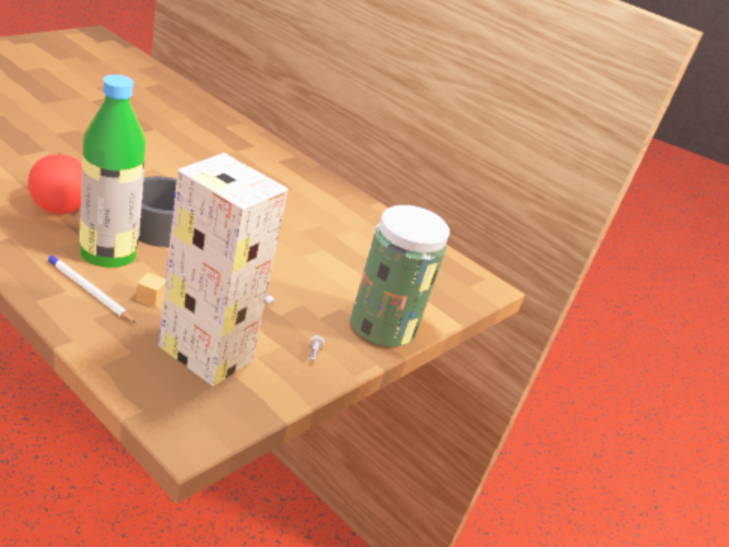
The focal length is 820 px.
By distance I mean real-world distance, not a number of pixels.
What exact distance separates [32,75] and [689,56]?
0.96 metres

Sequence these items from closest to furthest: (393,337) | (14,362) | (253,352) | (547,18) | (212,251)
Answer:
(212,251), (253,352), (393,337), (547,18), (14,362)

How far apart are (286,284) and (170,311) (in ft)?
0.68

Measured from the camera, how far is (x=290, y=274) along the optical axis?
39.57 inches

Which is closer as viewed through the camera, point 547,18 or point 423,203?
point 547,18

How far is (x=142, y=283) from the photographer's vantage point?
880 mm

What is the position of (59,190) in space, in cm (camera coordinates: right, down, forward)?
(-36.4, -10.0, 95.3)

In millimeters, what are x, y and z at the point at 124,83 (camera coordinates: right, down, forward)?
(-248, -197, 838)

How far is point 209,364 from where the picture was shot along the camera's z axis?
2.618ft

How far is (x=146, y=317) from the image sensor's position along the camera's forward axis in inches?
34.31

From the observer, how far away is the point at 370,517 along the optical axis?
1.64 m

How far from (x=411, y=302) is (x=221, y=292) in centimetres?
23.1

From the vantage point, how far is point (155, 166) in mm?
1150

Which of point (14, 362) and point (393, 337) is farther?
point (14, 362)

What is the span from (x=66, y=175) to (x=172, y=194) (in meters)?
0.14

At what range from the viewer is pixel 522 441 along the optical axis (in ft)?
6.73

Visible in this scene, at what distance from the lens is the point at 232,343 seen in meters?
0.80
